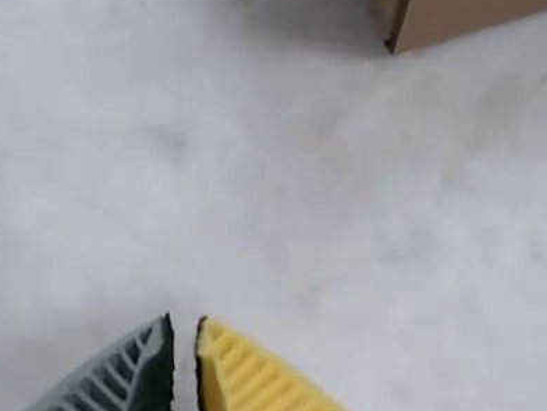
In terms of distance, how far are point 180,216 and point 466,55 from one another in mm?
77

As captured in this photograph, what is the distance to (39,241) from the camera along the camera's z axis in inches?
5.87

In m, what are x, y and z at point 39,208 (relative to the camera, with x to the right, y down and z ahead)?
(-0.058, 0.001, 0.150)

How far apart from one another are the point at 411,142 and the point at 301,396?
2.78 inches

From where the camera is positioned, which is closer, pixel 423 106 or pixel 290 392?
pixel 290 392

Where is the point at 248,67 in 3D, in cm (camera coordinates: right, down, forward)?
(-0.6, -3.3, 15.4)

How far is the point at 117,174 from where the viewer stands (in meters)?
0.151

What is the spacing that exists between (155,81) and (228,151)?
0.026 meters

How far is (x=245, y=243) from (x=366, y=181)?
3.2 cm

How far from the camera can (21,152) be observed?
0.152 m

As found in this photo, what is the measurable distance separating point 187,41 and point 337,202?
54 mm

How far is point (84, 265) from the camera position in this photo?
14.8 centimetres

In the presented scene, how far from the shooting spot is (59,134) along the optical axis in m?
0.153

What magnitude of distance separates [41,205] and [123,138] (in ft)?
0.086

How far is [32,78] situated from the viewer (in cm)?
15.4

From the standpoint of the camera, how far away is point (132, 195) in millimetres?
150

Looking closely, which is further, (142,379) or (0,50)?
(0,50)

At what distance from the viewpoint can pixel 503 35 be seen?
0.155m

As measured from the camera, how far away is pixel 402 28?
14.3 cm

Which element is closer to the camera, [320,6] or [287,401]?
[287,401]

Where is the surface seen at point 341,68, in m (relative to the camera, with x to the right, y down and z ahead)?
(0.016, -0.032, 0.153)
